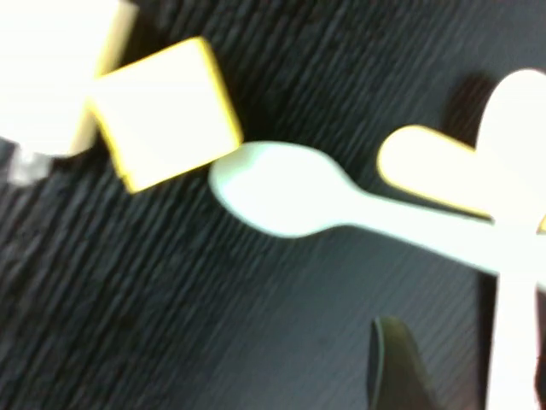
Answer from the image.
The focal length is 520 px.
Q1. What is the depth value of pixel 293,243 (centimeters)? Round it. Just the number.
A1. 22

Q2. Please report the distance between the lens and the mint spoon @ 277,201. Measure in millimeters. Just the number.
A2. 204

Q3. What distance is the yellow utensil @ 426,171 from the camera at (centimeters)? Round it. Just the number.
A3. 21

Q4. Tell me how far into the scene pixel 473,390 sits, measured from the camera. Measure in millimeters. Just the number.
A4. 251

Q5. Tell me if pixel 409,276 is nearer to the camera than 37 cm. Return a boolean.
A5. True

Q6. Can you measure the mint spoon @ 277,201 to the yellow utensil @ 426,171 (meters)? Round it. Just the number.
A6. 0.06

